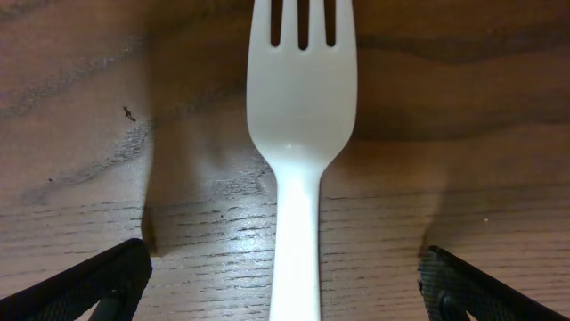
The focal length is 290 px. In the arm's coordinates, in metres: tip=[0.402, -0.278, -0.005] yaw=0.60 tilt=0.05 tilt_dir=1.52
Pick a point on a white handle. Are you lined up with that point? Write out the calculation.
White handle: pixel (296, 301)
Going straight down, the gripper lands at: (281, 257)
Offset right in the image ≈ 0.005 m
Offset up in the image ≈ -0.021 m
Image right, in the arm's axes = (cos(yaw), sin(yaw)) = (cos(0.60), sin(0.60)) = (0.825, 0.565)
Image up, in the arm's axes = (-sin(yaw), cos(yaw)) = (-0.565, 0.825)
Move = offset right × image right + offset up × image up = 0.005 × (0.825, 0.565) + (-0.021) × (-0.565, 0.825) = (0.016, -0.015) m
Target = tip + move = (0.402, -0.278) + (0.016, -0.015) = (0.418, -0.293) m
Distance to move = √(0.016² + (-0.015)²) = 0.022 m
Lined up (within 0.02 m)? 0.022 ≥ 0.02, so no
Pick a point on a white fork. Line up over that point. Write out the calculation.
White fork: pixel (301, 81)
Going straight down, the gripper lands at: (281, 257)
Offset right in the image ≈ 0.004 m
Offset up in the image ≈ 0.059 m
Image right, in the arm's axes = (cos(yaw), sin(yaw)) = (cos(0.60), sin(0.60)) = (0.825, 0.565)
Image up, in the arm's axes = (-sin(yaw), cos(yaw)) = (-0.565, 0.825)
Move = offset right × image right + offset up × image up = 0.004 × (0.825, 0.565) + 0.059 × (-0.565, 0.825) = (-0.030, 0.051) m
Target = tip + move = (0.402, -0.278) + (-0.030, 0.051) = (0.372, -0.227) m
Distance to move = √((-0.030)² + 0.051²) = 0.059 m
Lined up before moving (within 0.02 m)? 0.059 ≥ 0.02, so no
